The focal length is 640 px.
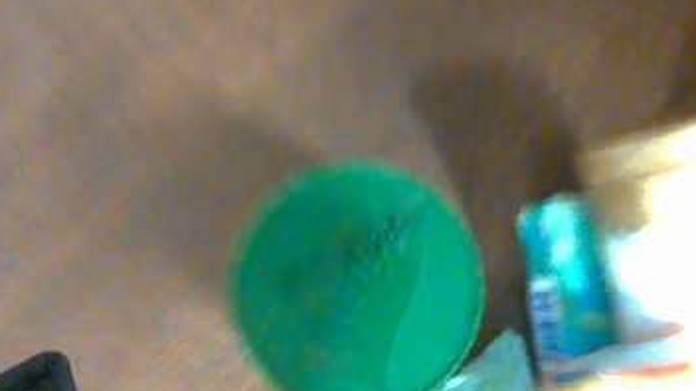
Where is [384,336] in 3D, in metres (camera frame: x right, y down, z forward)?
(0.010, 0.037, 0.173)

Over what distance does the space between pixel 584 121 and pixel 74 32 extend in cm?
22.8

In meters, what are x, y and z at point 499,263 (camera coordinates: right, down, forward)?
(0.061, 0.027, 0.257)

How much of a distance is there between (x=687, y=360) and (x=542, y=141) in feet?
0.36

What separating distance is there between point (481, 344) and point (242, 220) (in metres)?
0.11

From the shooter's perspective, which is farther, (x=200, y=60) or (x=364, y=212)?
(x=200, y=60)

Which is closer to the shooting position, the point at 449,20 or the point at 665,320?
the point at 665,320

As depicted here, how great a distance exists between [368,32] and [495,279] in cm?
11.9

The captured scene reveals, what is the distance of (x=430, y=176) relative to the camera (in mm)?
266

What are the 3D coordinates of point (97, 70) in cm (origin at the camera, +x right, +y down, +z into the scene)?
(-10.9, -5.6, 28.7)

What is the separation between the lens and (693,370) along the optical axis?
0.18 meters

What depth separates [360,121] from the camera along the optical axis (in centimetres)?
27.3

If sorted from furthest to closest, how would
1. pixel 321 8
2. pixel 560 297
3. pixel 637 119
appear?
pixel 321 8 > pixel 637 119 > pixel 560 297

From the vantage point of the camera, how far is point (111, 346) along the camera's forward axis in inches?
10.48

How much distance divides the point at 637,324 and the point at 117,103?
0.735 ft

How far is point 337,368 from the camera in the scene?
172 millimetres

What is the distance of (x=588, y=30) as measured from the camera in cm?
27.1

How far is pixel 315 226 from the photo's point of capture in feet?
0.59

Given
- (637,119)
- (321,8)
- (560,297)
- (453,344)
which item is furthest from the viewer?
(321,8)

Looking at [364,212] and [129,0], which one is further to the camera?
[129,0]

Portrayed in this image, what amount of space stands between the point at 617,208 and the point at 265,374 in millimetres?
115

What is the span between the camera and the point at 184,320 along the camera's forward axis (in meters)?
0.27

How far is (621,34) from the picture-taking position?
269 millimetres
